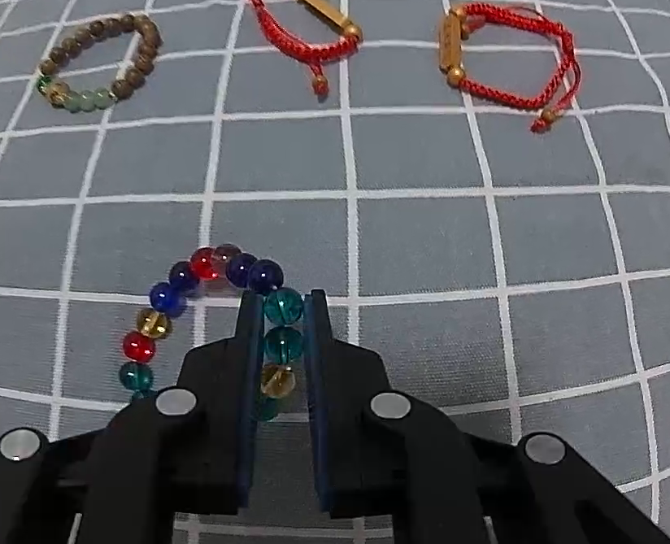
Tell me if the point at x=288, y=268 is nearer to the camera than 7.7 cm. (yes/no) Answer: no
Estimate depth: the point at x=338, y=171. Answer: It's 17.5 cm away.
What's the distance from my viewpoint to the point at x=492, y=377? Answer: Roughly 15.1 cm from the viewpoint.
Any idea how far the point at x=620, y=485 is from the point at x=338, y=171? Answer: ~15.0 cm
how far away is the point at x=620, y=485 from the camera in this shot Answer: It's 13.7 cm away.
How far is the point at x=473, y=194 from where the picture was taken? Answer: That's 17.2 cm.
